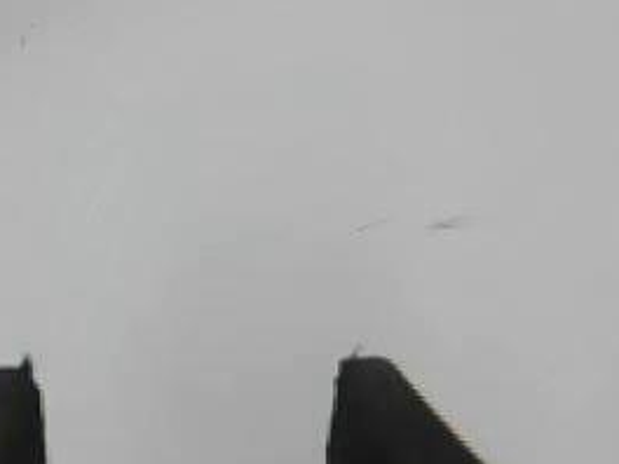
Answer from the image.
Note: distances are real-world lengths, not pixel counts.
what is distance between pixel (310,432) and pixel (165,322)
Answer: approximately 2.2 in
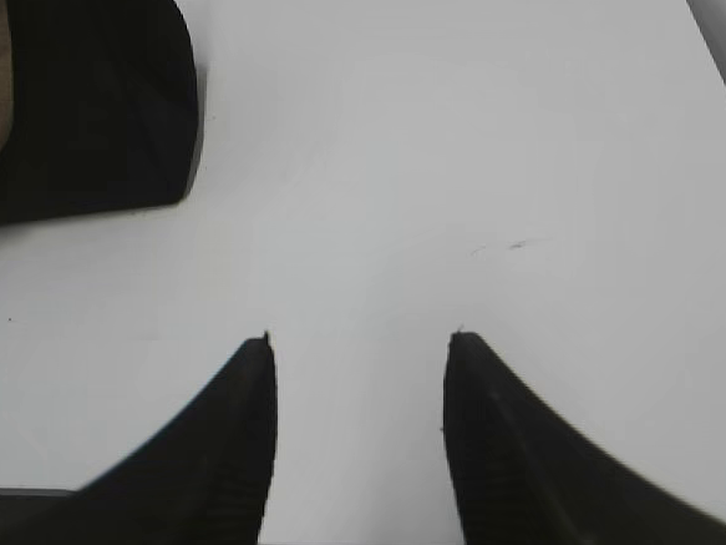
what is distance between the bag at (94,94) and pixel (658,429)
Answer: approximately 13.8 in
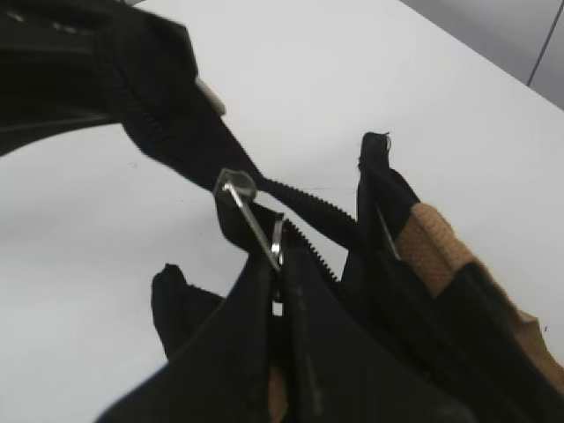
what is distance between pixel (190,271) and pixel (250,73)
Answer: approximately 8.9 in
